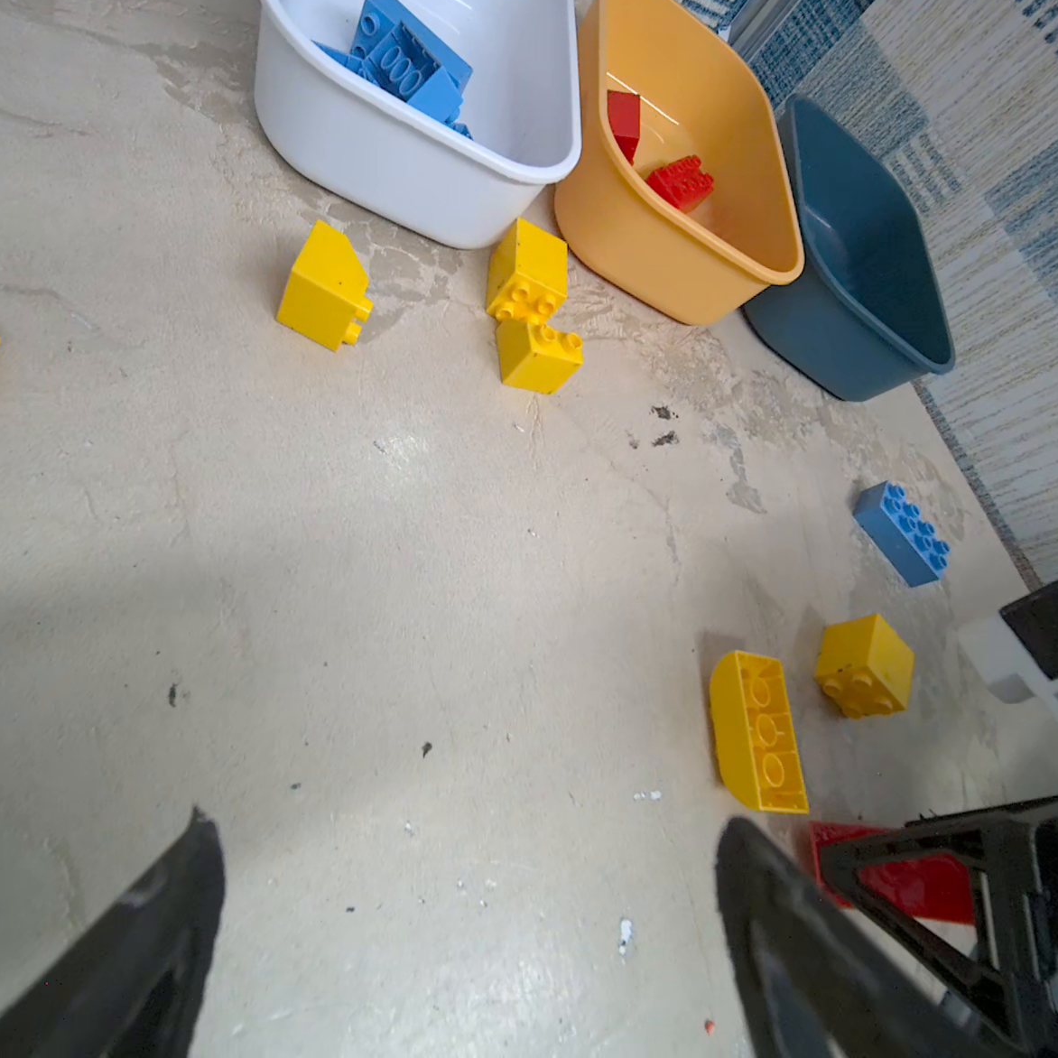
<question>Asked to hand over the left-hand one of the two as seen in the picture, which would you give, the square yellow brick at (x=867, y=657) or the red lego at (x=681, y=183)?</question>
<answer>the red lego</answer>
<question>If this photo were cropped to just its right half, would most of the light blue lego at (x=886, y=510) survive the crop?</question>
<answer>yes</answer>
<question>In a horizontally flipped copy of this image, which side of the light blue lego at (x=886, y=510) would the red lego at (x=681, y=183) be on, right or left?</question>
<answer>right</answer>
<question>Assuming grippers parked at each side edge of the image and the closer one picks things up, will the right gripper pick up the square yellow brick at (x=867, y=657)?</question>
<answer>yes</answer>
